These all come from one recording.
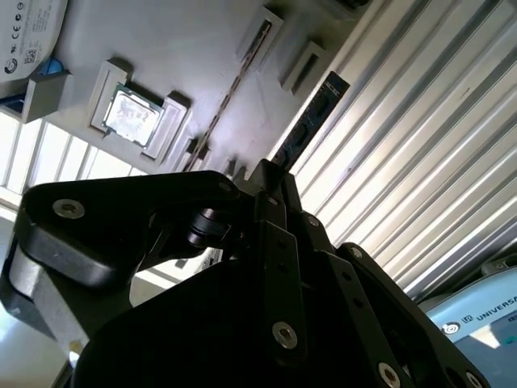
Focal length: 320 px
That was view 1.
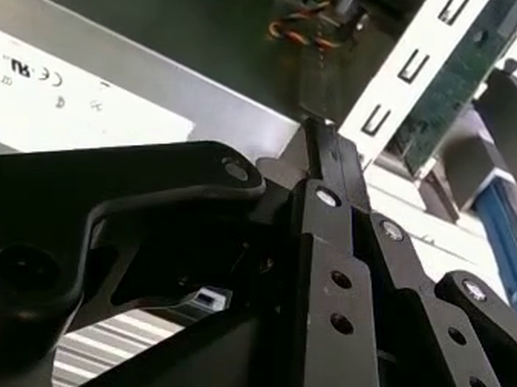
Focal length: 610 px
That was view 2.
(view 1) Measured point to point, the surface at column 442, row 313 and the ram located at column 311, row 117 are 10 in apart.
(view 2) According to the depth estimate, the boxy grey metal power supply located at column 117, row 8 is 9 in from the camera.
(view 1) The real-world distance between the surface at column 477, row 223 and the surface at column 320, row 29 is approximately 9 in.
